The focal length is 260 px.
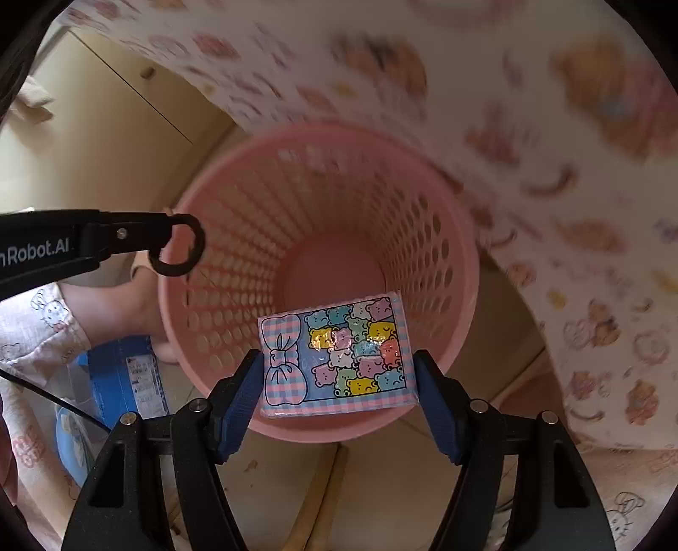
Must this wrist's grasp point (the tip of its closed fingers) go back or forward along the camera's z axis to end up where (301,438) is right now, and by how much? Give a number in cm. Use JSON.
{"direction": "forward", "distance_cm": 2.7}

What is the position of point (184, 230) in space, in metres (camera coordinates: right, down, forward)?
(-0.130, -0.046, 0.190)

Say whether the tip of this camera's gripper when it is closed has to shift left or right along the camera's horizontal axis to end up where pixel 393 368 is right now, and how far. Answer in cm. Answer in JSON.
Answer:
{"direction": "right", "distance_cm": 2.2}

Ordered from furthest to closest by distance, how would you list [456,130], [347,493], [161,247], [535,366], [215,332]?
[347,493] > [535,366] > [215,332] > [161,247] > [456,130]

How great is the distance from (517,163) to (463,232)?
0.306ft

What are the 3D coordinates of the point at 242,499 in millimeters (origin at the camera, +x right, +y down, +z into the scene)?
(-195, 432, 368)

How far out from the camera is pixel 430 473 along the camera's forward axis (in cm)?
34.2

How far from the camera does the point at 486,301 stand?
1.147 ft

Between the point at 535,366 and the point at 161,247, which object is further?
the point at 535,366

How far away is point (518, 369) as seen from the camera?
33.7 cm

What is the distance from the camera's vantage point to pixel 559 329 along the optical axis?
150 mm

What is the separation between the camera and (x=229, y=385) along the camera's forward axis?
0.08 m

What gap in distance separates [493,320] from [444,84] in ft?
1.23

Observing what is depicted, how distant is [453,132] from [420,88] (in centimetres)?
2.6

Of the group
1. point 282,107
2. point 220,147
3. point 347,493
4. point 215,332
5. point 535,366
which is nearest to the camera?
point 282,107

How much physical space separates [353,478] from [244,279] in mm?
366

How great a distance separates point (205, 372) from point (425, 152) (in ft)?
0.73

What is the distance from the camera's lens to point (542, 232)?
0.365ft

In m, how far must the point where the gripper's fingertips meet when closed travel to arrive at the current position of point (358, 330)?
0.02

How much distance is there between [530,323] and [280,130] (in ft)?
1.43

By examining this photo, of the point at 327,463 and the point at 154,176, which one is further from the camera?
the point at 154,176

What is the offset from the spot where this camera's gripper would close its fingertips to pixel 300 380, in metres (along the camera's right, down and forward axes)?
(-0.018, 0.005, -0.021)

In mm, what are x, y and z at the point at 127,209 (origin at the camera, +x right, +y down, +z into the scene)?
(-355, -128, 317)

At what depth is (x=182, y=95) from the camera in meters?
0.27

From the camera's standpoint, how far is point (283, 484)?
1.197 ft

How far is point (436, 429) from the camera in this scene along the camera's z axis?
0.251 feet

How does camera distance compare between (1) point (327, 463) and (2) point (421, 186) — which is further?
(1) point (327, 463)
